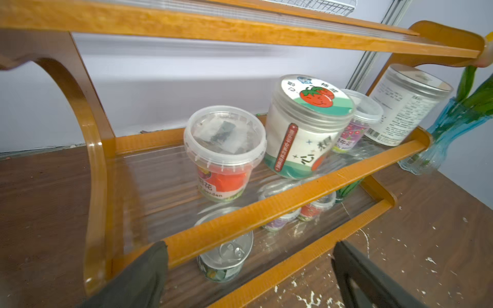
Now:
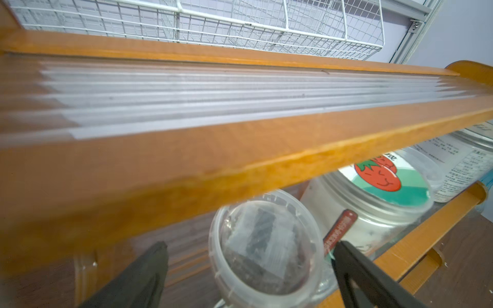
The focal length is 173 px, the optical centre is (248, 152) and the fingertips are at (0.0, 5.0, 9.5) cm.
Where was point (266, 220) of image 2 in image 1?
[228, 127]
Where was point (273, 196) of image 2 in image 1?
[237, 115]
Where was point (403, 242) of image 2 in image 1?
[347, 168]
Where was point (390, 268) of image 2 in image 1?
[332, 182]
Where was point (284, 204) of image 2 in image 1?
[244, 121]
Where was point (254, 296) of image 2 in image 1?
[213, 154]
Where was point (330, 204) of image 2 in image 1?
[281, 122]
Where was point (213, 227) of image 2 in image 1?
[187, 124]
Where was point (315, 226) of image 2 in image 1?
[263, 130]
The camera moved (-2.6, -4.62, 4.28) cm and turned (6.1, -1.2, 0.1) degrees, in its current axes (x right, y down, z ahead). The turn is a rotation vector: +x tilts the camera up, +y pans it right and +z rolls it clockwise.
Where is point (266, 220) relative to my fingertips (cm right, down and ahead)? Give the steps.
Match in image 1: (228, 127)
Lens distortion: small
Corrected for the turn = (228, 127) rotated by (-6.1, 1.2, -0.1) degrees = (232, 146)
Shift in y = 146 - 220 = -74 px
Pixels from centre = 146 - 152 = -6 px
Depth = (focal length · move down - pixels from centre · move ahead) / shift = (173 · (-4.62) - (-6) · 4.28) / (-74) = (-799.26 - (-25.68)) / (-74) = -773.58 / (-74) = 10.5 cm
Right of the camera ≈ 1.1 cm
Down from the camera ≈ 3.9 cm
Offset = (right, down, depth) - fingertips = (1.1, 3.9, 10.5) - (0.0, 5.0, 9.5) = (1.1, -1.1, 1.0) cm
Between the fingers? maybe
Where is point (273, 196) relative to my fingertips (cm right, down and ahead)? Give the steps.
Match in image 1: (237, 115)
Lens distortion: small, but non-square pixels can throw off triangulation
Depth ≈ 12.3 cm
Right of the camera ≈ 1.8 cm
Down from the camera ≈ 2.9 cm
Offset = (right, down, depth) - fingertips = (1.8, 2.9, 12.3) - (0.0, 5.0, 9.5) = (1.8, -2.1, 2.8) cm
Between the fingers? no
